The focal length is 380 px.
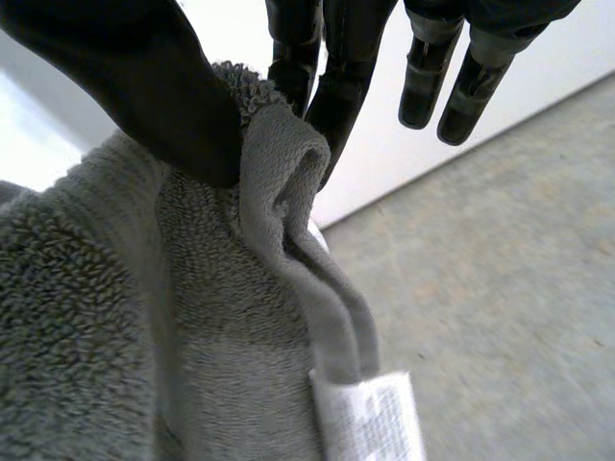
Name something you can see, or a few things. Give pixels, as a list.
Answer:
- white label (370,423)

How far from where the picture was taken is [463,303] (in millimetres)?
609

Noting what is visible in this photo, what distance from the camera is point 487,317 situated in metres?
0.577

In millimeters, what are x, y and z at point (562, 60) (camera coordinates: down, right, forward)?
(-299, 464, 673)

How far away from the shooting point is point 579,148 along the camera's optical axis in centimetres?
66.6

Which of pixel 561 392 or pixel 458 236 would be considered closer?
pixel 561 392

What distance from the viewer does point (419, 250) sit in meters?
0.716

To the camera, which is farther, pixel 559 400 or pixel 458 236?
pixel 458 236

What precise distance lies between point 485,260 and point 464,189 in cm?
17.2

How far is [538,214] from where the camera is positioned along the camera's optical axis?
2.076ft

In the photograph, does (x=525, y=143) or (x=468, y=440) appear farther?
(x=525, y=143)

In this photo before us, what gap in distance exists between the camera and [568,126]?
706mm

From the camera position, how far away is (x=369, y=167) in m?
0.778

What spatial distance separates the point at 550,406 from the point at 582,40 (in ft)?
1.981

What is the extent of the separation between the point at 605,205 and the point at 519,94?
0.259m

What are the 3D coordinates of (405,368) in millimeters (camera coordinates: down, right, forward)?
(222, 160, 594)

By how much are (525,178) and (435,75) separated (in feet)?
2.097

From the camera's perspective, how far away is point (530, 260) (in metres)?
0.593
